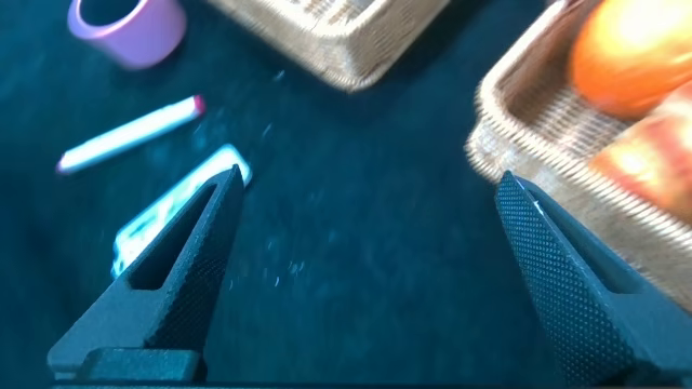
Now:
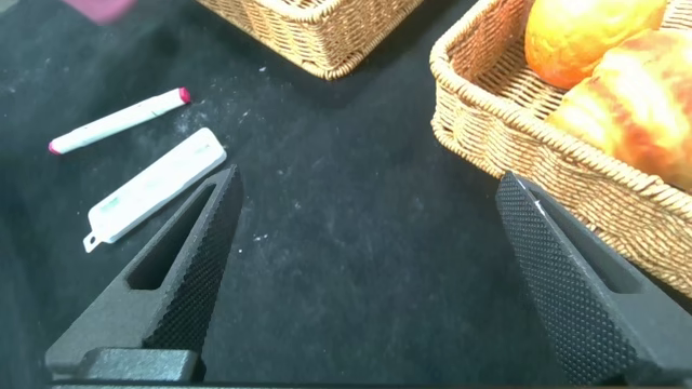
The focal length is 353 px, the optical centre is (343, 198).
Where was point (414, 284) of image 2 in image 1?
[455, 318]
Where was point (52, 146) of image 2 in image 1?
[63, 161]
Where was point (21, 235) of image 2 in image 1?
[46, 257]
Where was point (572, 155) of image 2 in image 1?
[631, 215]
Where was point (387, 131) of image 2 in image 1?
[420, 152]
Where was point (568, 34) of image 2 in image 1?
[624, 70]
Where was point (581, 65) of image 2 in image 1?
[637, 100]
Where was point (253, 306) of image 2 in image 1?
[295, 337]
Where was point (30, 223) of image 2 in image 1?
[54, 245]
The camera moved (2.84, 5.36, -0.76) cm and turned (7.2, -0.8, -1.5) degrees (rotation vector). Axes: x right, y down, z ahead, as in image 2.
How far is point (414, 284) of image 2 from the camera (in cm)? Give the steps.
In image 1: (455, 318)
Lens distortion: small
Corrected for the turn = (455, 318) rotated by (-7.2, 0.8, 1.5) degrees = (463, 374)
Shift in y = 374 − 284 = 90 px
Pixels from centre = 374 − 198 = 176 px
Depth = (focal length × move down − pixels from centre × move ahead) / shift = (353 × 5.36 − 176 × (-0.76)) / 90 = (1892.08 − (-133.76)) / 90 = 2025.84 / 90 = 22.5 cm
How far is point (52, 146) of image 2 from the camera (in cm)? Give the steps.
In image 1: (63, 161)
Lens distortion: small
Corrected for the turn = (63, 161) rotated by (-7.2, 0.8, 1.5) degrees = (73, 199)
Shift in y = 199 − 146 = 53 px
Pixels from centre = 199 − 198 = 1 px
Depth = (focal length × move down − pixels from centre × move ahead) / shift = (353 × 5.36 − 1 × (-0.76)) / 53 = (1892.08 − (-0.76)) / 53 = 1892.84 / 53 = 35.7 cm
